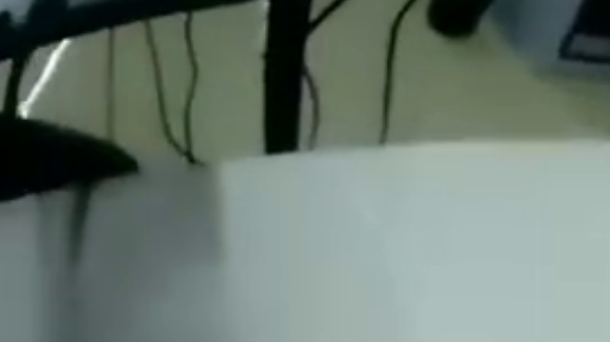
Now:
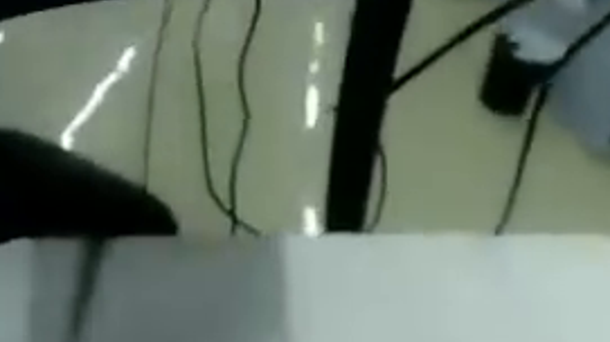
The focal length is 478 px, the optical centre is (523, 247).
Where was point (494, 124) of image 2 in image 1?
[440, 45]
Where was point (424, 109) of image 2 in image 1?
[374, 34]
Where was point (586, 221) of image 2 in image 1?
[535, 134]
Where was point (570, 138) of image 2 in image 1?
[517, 55]
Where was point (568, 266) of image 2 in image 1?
[458, 162]
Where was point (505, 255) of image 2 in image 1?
[406, 155]
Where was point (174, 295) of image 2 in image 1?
[160, 206]
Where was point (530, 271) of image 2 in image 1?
[426, 166]
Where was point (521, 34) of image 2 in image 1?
out of view
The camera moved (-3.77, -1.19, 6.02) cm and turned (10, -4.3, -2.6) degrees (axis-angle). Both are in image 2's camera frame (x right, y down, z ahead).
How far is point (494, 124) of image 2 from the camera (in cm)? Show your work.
Same point in image 1: (440, 45)
Lens distortion: too large to triangulate
Depth by eye: about 193.3 cm
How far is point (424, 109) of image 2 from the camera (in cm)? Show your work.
Same point in image 1: (374, 34)
Lens distortion: too large to triangulate
Depth by eye: about 187.9 cm
